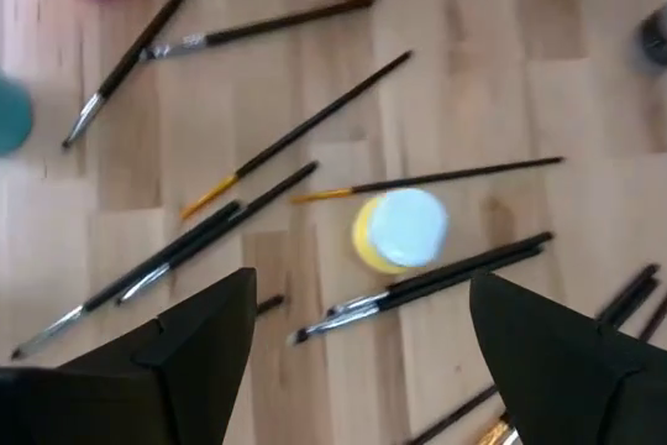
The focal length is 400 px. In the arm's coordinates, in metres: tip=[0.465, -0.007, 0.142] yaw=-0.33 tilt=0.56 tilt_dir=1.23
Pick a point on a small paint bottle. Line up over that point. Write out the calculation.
Small paint bottle: at (399, 228)
Going straight down, the gripper lands at: (347, 303)
Gap right in the image ≈ 0.013 m
Gap up in the image ≈ 0.024 m
Image right, in the arm's axes = (cos(yaw), sin(yaw)) = (cos(-0.33), sin(-0.33)) = (0.946, -0.324)
Image up, in the arm's axes = (-sin(yaw), cos(yaw)) = (0.324, 0.946)
Move = gap right × image right + gap up × image up = 0.013 × (0.946, -0.324) + 0.024 × (0.324, 0.946) = (0.020, 0.018) m
Goal = tip + move = (0.465, -0.007) + (0.020, 0.018) = (0.485, 0.011) m
Length of the move = √(0.020² + 0.018²) = 0.027 m
Lined up to begin with (within 0.02 m)? 0.027 ≥ 0.02, so no
